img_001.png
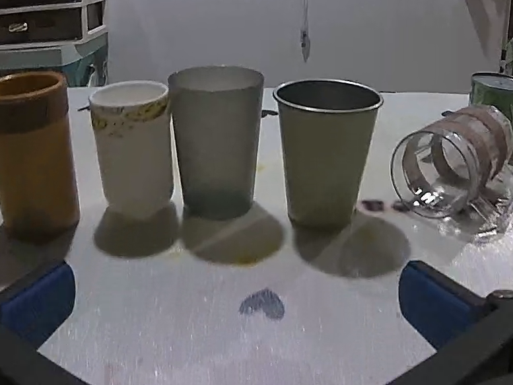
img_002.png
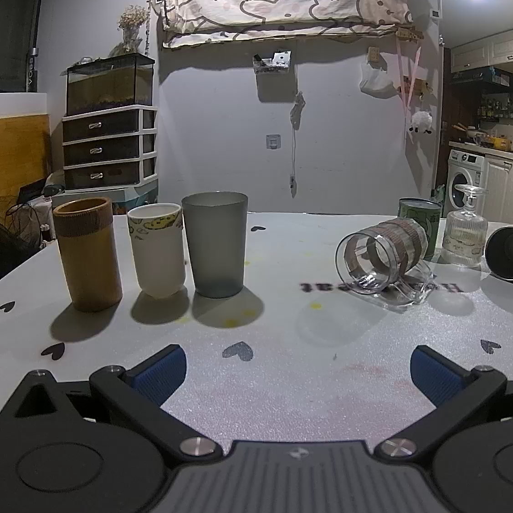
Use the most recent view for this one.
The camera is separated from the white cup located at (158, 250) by 34.0 centimetres.
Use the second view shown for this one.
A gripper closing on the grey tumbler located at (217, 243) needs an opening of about 6.4 centimetres.
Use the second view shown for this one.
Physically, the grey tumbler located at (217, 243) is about 12.3 centimetres in length.
